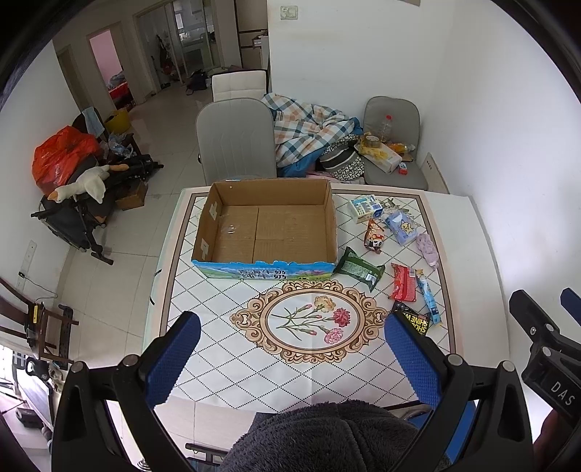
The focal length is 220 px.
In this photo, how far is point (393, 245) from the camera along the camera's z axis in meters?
0.625

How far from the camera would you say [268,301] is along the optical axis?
551 millimetres

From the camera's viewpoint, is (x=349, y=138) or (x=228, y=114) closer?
(x=228, y=114)

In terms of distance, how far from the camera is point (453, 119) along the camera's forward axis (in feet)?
2.810

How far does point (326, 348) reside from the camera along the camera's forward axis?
49.7 cm

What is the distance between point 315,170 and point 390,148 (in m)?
0.503

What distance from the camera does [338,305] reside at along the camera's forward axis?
1.787 feet

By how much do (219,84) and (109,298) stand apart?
5.792 feet

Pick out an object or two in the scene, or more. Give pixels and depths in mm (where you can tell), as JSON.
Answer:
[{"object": "empty cardboard box", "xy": [265, 226], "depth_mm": 641}, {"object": "plaid blanket", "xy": [308, 127], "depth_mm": 1103}, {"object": "patterned table", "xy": [217, 344], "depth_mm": 502}, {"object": "folded stroller", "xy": [73, 214]}, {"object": "grey chair", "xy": [234, 143], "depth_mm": 859}, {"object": "dark fleece sleeve", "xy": [327, 435]}]

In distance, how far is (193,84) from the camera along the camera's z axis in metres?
2.786

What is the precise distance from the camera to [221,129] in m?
0.805

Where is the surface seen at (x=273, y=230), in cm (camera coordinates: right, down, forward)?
(-5.4, -5.0, 63.5)

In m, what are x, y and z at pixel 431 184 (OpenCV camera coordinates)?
(0.875, -0.397, 1.173)

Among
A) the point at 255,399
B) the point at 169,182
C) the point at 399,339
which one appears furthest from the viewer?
the point at 169,182

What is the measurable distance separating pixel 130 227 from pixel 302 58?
1855 mm

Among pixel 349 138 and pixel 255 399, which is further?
pixel 349 138

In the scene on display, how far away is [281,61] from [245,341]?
124.3 cm

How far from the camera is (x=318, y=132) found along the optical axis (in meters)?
1.115
